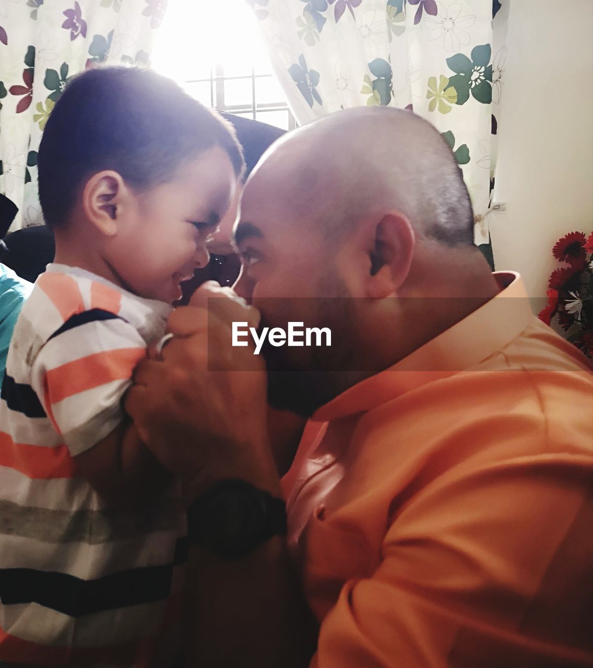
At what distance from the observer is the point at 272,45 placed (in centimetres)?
79

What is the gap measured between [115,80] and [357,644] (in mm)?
541

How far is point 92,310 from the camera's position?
1.31ft

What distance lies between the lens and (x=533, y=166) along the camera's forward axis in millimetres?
562

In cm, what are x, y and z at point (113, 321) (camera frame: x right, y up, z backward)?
(-16, 1, -40)

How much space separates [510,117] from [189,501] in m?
0.59

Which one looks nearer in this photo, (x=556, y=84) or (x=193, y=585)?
(x=193, y=585)

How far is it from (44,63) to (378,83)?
523 mm

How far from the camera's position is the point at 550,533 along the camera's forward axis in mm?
294

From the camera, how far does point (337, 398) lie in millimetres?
425

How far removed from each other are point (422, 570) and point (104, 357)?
0.30 meters

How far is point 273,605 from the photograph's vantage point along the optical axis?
355mm

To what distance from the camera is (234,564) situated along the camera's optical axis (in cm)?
36

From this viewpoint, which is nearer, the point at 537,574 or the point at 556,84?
the point at 537,574

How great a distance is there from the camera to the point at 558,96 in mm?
559

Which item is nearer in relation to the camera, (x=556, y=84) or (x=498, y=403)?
(x=498, y=403)

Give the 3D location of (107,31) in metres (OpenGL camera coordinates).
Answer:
(-0.33, 0.52, -0.79)

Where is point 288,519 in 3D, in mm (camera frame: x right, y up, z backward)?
(-7, -159, -391)

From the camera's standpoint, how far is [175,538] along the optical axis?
1.30 feet

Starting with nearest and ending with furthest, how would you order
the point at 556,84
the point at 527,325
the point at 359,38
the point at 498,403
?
the point at 498,403, the point at 527,325, the point at 556,84, the point at 359,38

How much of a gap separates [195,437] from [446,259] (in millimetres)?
266

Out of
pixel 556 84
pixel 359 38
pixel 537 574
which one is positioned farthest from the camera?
pixel 359 38

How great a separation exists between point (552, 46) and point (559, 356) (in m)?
0.42
